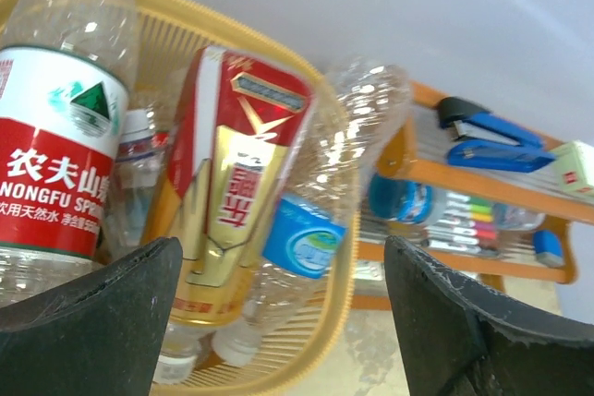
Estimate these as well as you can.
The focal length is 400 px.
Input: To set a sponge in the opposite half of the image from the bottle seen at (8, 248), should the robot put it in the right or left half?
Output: Right.
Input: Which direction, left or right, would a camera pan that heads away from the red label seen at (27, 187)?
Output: Right.
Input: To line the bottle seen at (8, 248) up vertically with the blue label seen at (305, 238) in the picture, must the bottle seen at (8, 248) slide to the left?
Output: No.
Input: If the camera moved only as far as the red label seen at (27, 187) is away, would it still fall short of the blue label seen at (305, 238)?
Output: Yes.
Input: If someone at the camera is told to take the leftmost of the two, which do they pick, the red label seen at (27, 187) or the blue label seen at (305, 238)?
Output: The red label.
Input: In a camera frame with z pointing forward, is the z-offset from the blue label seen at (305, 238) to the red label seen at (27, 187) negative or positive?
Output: Negative.
